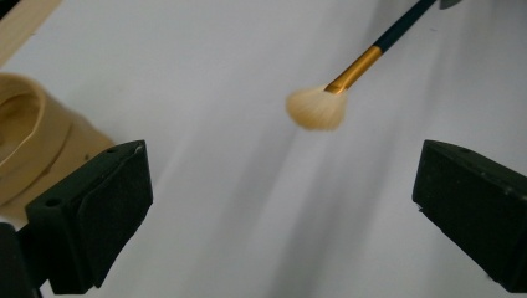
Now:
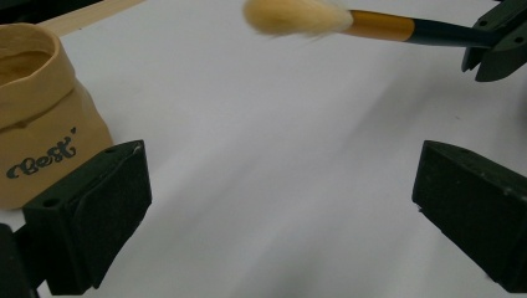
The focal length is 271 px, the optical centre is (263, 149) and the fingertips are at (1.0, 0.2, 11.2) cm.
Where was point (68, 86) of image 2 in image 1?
[67, 123]
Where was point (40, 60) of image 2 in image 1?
[24, 101]
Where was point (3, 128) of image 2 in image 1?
[31, 183]
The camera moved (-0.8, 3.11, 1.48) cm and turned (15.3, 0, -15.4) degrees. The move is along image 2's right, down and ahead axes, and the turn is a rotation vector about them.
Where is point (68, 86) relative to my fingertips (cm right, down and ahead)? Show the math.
Same point in image 1: (67, 123)
Lens distortion: small
With the camera's turn undone = (67, 123) rotated by (-15.3, 0, 15.4) degrees = (74, 144)
Shift in y = 144 - 86 = 58 px
Pixels from centre = 144 - 149 = -5 px
Depth = (focal length × move down - pixels from centre × move ahead) / shift = (271 × 3.11 - (-5) × 1.48) / 58 = (842.81 - (-7.4)) / 58 = 850.21 / 58 = 14.7 cm
Right of the camera = (x - centre x) × depth / focal length = (68 - 263) × 14.7 / 271 = -10.6 cm
Down from the camera = (y - centre y) × depth / focal length = (86 - 149) × 14.7 / 271 = -3.4 cm
From the fingertips = (right, down, depth) - fingertips = (-10.6, -3.4, 14.7) - (1.0, 0.2, 11.2) = (-11.6, -3.6, 3.5) cm
Between the fingers? no
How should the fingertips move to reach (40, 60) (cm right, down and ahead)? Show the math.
Same point in image 1: (24, 101)
Lens distortion: small
With the camera's turn undone = (24, 101) rotated by (-15.3, 0, 15.4) degrees = (45, 114)
Shift in y = 114 - 60 = 54 px
Pixels from centre = 114 - 149 = -35 px
Depth = (focal length × move down - pixels from centre × move ahead) / shift = (271 × 3.11 - (-35) × 1.48) / 54 = (842.81 - (-51.8)) / 54 = 894.61 / 54 = 16.6 cm
Right of the camera = (x - centre x) × depth / focal length = (40 - 263) × 16.6 / 271 = -13.7 cm
Down from the camera = (y - centre y) × depth / focal length = (60 - 149) × 16.6 / 271 = -5.5 cm
From the fingertips = (right, down, depth) - fingertips = (-13.7, -5.5, 16.6) - (1.0, 0.2, 11.2) = (-14.7, -5.7, 5.4) cm
Between the fingers? no
